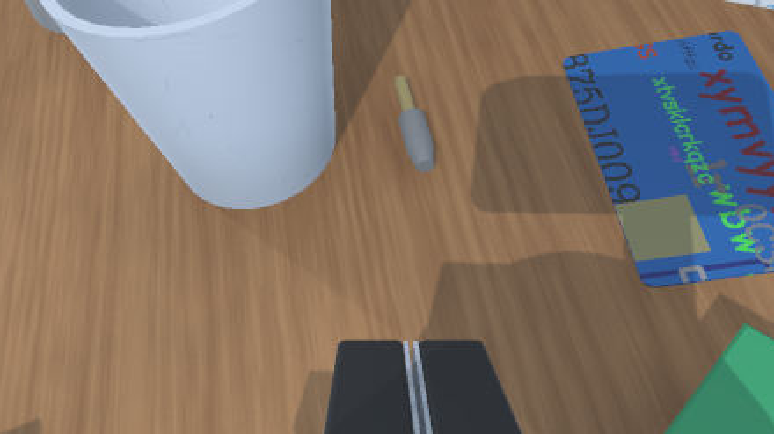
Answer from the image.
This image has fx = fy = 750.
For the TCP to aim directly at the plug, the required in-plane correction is 0.01 m to the right and 0.00 m up.
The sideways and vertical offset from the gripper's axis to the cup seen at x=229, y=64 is 0.04 m to the left and 0.03 m up.
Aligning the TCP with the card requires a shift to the right.
